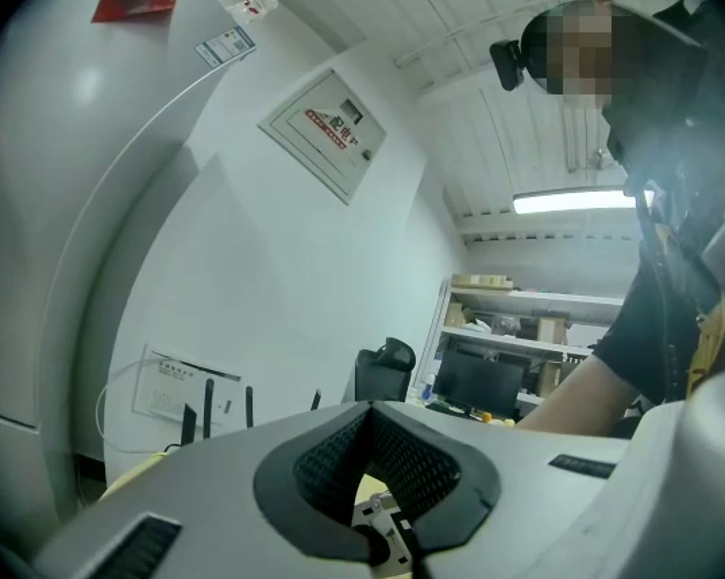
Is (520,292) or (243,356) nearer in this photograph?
(243,356)

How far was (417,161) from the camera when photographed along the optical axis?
123.9cm

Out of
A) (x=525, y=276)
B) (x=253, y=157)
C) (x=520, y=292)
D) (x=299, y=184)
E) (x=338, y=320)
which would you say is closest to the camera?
(x=253, y=157)

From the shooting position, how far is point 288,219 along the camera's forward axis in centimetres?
69.1

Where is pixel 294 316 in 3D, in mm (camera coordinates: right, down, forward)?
(-251, 100, 737)

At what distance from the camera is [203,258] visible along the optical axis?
20.30 inches

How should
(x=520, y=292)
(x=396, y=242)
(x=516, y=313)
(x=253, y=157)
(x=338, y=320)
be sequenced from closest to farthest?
(x=253, y=157)
(x=338, y=320)
(x=396, y=242)
(x=520, y=292)
(x=516, y=313)

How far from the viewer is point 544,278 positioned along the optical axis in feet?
6.497

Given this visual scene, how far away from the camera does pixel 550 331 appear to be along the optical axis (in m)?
1.423

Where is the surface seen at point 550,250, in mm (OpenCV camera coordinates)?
(2245, -492, 1886)

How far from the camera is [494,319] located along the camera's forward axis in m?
2.007

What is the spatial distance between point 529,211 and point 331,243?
1.667 metres

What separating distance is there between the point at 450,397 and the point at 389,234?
1241mm

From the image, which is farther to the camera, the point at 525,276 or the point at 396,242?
the point at 525,276

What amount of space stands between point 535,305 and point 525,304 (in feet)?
0.293

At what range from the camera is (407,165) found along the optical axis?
1154 mm

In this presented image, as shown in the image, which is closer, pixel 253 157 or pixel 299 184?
pixel 253 157

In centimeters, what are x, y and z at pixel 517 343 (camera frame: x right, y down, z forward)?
(125.8, 43.5, 136.9)

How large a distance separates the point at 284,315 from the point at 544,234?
2.897m

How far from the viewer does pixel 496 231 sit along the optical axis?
205.6 cm

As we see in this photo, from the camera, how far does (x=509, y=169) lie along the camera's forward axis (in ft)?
4.876

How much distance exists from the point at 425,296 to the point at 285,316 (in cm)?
140.0

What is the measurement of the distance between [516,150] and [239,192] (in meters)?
2.057
